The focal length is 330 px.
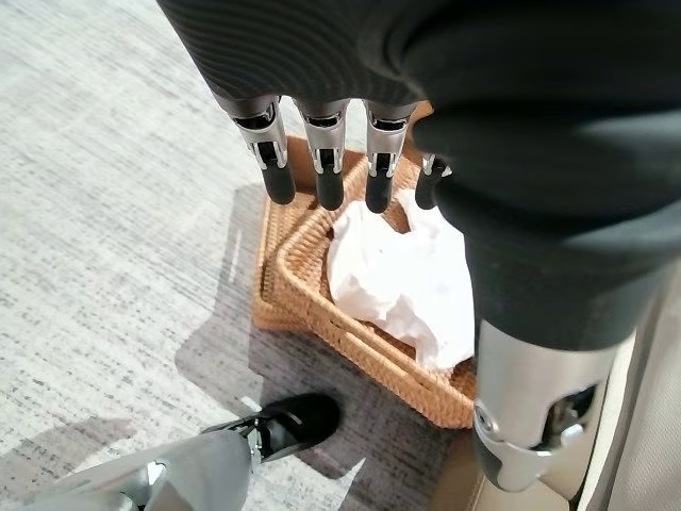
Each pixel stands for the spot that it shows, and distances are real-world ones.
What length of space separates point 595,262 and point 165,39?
832 mm

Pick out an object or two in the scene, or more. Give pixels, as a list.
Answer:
- white garment (399, 277)
- basket (310, 310)

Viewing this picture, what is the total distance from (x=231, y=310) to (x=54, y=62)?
53.2 centimetres

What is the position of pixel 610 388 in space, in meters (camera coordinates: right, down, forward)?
(0.268, 0.116, 0.339)

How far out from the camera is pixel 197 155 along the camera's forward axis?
57.1 centimetres

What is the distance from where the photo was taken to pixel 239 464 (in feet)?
0.896

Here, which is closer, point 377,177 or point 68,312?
point 377,177

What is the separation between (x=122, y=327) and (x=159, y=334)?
46 mm

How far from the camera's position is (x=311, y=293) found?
0.305 metres

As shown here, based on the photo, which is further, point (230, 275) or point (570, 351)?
point (230, 275)

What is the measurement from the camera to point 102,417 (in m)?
0.413

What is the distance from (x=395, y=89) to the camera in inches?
3.01

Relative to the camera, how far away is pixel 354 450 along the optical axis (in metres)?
0.474

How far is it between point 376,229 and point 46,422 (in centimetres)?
46.4

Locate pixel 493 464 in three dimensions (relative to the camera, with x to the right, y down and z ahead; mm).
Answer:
(38, 50, 87)

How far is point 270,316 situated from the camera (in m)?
0.450

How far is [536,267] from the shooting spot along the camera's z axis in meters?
0.054

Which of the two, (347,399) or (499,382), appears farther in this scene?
(347,399)
